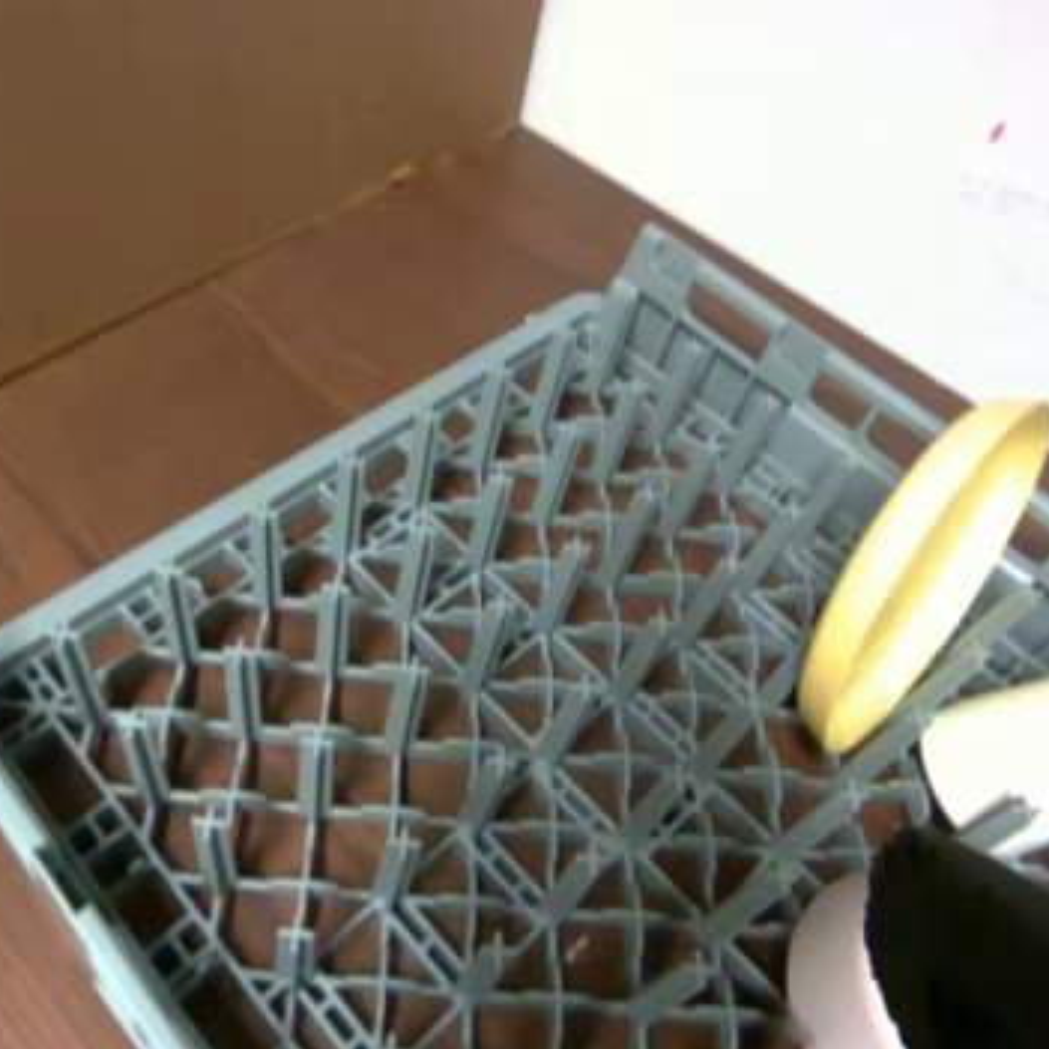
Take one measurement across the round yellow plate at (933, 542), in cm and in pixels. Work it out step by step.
Real span ≈ 16.5 cm
Edges: (814, 730), (1025, 400)
Span in the image = √((1025 − 814)² + (730 − 400)²) = 392 px
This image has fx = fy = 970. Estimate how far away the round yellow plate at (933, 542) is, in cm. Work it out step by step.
Depth = focal length × real span / span in the image = 970 × 16.5 / 392 = 40.8 cm
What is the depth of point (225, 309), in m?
0.69
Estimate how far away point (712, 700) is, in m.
0.52
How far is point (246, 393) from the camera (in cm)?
64.6
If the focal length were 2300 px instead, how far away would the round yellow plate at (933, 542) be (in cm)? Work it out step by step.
Depth = focal length × real span / span in the image = 2300 × 16.5 / 392 = 96.8 cm
